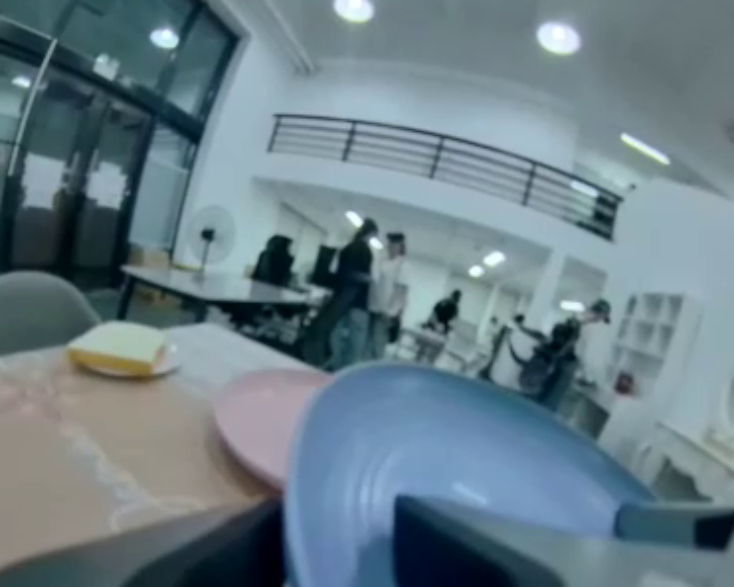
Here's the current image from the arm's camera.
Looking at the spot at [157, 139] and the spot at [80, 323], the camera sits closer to the spot at [80, 323].
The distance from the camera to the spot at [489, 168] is 4.58 meters.
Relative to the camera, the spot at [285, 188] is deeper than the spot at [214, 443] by 5.32 meters.
